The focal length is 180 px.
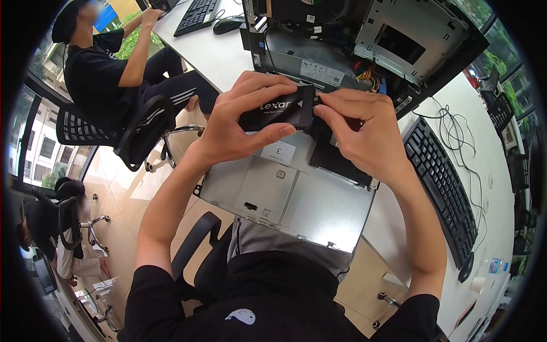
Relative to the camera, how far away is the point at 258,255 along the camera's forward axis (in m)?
0.452

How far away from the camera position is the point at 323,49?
10.12 inches

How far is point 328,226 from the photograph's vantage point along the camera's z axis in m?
0.273

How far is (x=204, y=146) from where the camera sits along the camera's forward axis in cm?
20.2

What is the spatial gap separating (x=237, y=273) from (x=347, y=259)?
33.3 cm

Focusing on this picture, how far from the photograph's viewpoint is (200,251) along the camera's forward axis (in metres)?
0.590

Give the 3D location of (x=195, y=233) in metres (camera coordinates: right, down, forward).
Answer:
(-0.233, 0.180, 0.438)

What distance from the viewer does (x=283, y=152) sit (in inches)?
11.44

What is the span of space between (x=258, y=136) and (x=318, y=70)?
0.182 metres

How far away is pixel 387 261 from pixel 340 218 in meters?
0.148

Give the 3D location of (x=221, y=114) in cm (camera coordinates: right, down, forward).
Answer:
(-5.9, -6.0, 17.4)

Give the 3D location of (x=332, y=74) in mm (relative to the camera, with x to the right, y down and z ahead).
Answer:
(98, -167, 263)

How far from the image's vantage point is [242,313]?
20.0cm

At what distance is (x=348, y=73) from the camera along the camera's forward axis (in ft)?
0.811

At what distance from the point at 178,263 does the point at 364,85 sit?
63.9cm

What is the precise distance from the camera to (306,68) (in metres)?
0.273
